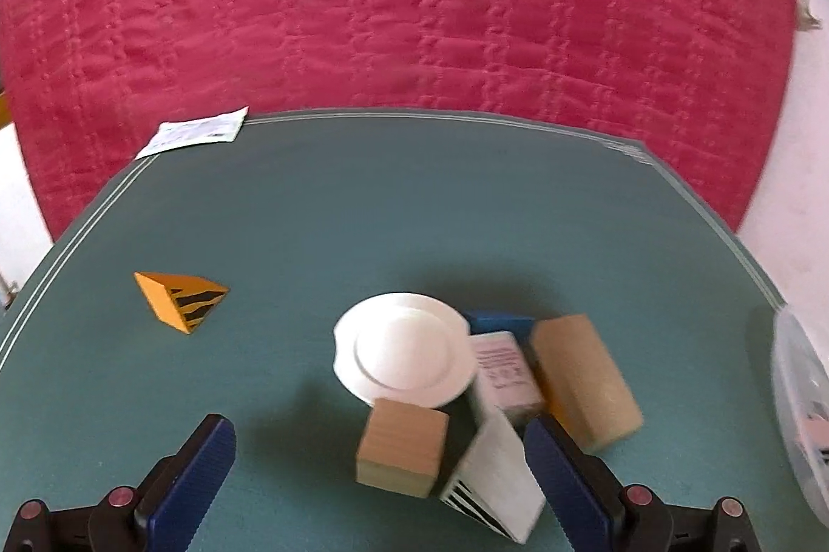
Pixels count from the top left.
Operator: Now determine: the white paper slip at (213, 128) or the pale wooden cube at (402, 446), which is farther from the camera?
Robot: For the white paper slip at (213, 128) versus the pale wooden cube at (402, 446), the deeper object is the white paper slip.
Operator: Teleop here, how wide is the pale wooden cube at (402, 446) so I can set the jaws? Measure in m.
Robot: Width-wise, the pale wooden cube at (402, 446) comes in at 0.030 metres.
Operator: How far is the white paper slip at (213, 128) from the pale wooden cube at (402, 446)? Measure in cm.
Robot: The Euclidean distance from the white paper slip at (213, 128) to the pale wooden cube at (402, 446) measures 47.9 centimetres.
